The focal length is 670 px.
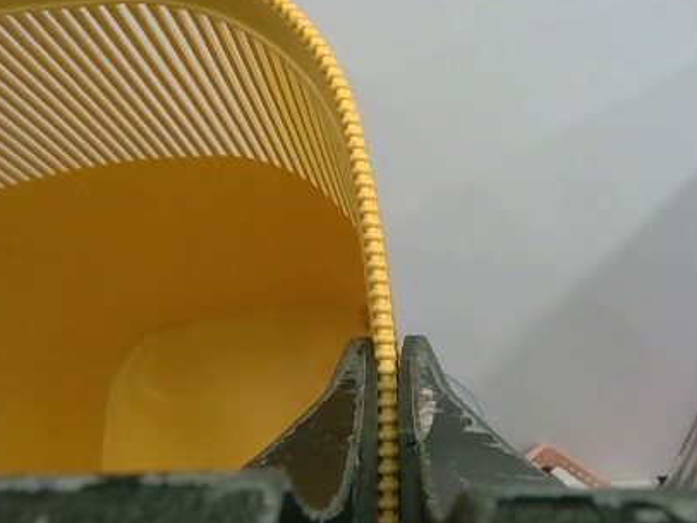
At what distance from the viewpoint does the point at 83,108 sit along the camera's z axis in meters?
0.213

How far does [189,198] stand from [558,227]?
706 millimetres

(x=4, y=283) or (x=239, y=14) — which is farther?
(x=4, y=283)

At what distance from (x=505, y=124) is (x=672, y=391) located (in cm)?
58.9

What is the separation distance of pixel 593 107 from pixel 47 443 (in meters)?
0.715

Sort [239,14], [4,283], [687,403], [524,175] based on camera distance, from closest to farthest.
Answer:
[239,14] → [4,283] → [524,175] → [687,403]

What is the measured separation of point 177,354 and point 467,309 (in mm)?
662

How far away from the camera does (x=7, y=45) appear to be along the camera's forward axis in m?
0.197

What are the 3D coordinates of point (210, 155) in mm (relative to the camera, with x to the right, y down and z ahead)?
(-44, -34, 220)

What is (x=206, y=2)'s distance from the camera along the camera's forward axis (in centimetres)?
17.5

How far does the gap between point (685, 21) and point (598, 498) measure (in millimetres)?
873

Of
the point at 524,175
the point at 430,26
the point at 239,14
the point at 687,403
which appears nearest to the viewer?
the point at 239,14

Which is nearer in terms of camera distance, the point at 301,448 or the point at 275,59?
the point at 301,448

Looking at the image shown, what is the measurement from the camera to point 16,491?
0.035m

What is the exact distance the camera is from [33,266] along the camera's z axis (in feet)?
0.828

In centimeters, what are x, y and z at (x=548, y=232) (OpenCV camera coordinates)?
(26.2, -3.8, 86.0)

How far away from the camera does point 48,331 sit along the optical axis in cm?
26.0

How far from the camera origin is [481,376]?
956 millimetres

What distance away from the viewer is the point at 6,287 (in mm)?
251

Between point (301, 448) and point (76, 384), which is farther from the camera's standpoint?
point (76, 384)

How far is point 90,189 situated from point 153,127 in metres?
0.040

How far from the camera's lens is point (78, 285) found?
0.260m

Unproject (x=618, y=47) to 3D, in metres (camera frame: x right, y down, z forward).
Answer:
(0.315, -0.251, 0.756)
